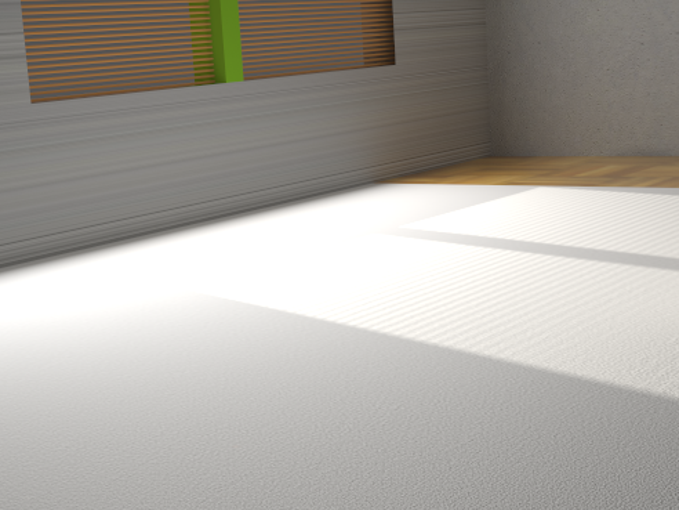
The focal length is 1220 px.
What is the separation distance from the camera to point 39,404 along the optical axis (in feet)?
9.66

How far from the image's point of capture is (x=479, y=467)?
2.37 meters

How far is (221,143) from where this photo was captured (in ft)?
20.0

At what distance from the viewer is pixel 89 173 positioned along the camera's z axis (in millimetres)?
5377

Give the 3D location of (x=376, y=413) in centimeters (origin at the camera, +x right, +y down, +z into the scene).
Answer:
(8, 35, 274)

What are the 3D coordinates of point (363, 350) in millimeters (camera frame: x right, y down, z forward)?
(63, 257, 3309)

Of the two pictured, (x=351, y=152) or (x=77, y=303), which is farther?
(x=351, y=152)

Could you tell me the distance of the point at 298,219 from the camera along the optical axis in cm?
590

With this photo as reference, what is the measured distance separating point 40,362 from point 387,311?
1069 millimetres

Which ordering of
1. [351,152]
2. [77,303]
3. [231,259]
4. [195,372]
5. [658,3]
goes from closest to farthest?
[195,372], [77,303], [231,259], [351,152], [658,3]

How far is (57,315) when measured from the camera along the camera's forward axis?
13.1 feet

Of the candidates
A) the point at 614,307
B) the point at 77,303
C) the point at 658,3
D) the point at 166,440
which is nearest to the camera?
the point at 166,440

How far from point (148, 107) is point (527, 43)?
320 cm

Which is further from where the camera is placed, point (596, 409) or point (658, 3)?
point (658, 3)

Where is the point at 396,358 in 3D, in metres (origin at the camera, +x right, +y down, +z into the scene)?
(0.15, 0.27, 3.21)

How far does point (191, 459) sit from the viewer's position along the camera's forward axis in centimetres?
249

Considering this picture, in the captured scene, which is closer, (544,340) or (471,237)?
(544,340)

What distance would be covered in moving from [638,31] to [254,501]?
234 inches

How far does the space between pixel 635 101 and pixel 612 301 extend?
13.7 feet

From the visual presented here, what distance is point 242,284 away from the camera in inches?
171

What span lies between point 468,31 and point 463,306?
4492 millimetres

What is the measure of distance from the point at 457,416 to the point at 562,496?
51cm

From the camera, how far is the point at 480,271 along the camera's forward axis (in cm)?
432
